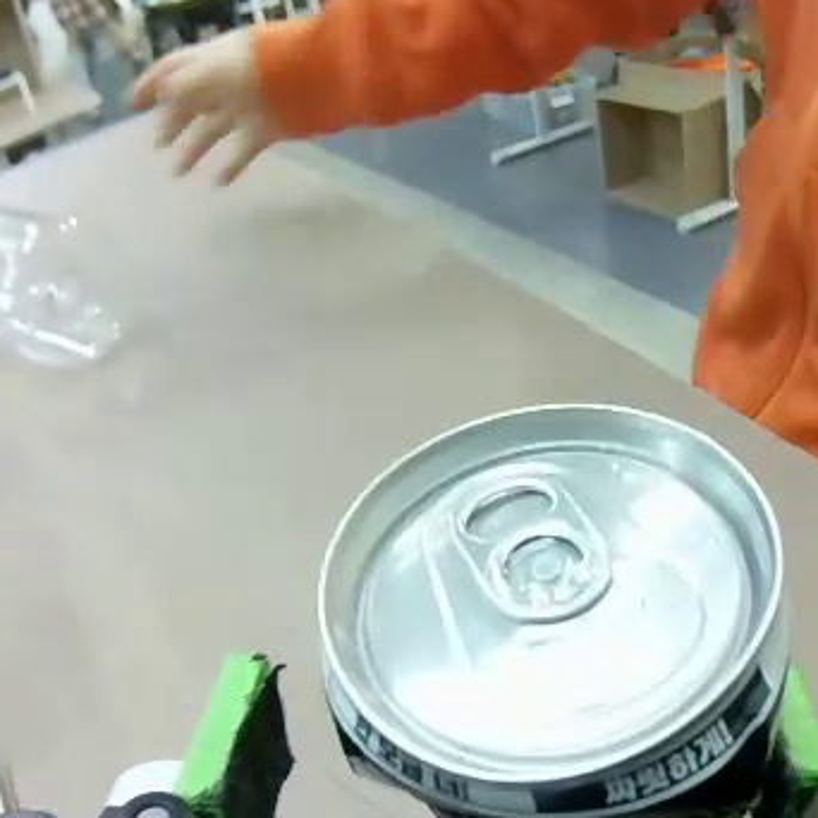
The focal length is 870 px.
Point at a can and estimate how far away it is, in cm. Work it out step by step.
Position in the image: (556, 620)
Opposite edges: (326, 674), (783, 674)
Size in the image = 783 − 326 = 457 px
Real size ≈ 5.2 cm
Distance from the camera = focal length × real size / size in the image = 870 × 5.2 / 457 = 9.9 cm
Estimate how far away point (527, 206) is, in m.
3.033
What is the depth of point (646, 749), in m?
0.083
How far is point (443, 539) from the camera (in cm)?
10.6
